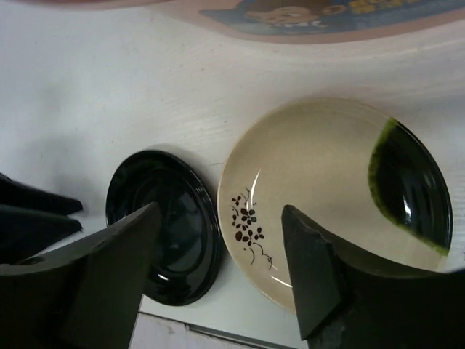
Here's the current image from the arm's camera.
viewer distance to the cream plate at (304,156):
19.9 cm
